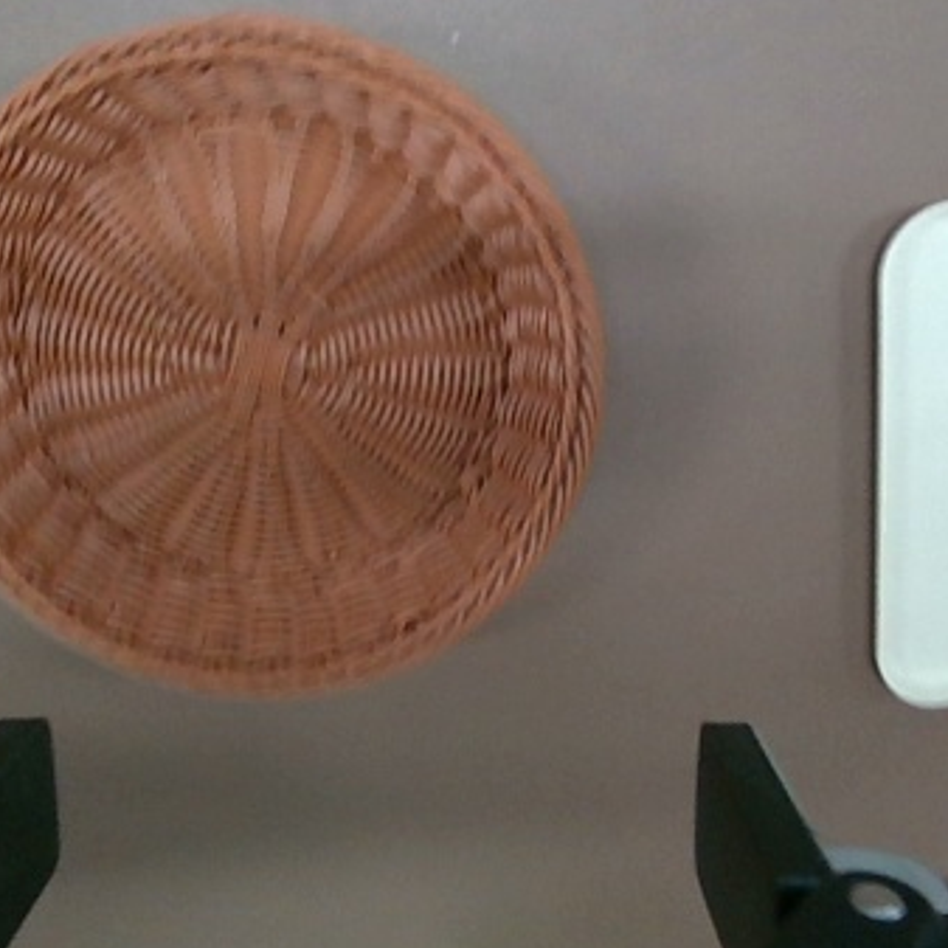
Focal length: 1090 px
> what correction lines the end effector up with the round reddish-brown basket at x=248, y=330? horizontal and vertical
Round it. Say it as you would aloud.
left eight centimetres, then up two centimetres
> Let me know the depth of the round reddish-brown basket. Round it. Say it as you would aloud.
forty-nine centimetres
